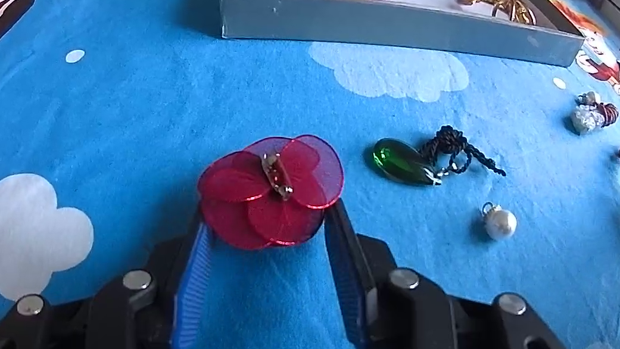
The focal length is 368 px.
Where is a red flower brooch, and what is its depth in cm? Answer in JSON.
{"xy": [271, 191], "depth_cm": 10.6}
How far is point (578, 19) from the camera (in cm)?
32.2
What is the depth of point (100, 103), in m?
0.174
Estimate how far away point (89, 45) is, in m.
0.207
